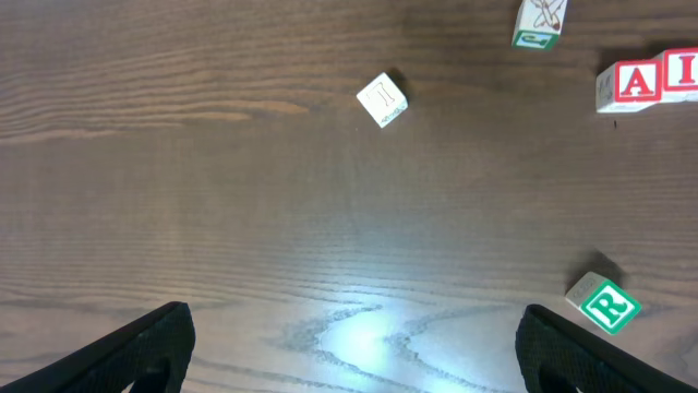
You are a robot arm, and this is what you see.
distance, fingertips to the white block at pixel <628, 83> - 27.3 centimeters
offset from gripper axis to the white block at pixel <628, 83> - right: 19.6 centimeters, up: 3.5 centimeters
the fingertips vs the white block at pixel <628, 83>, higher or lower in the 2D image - lower
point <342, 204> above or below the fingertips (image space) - above
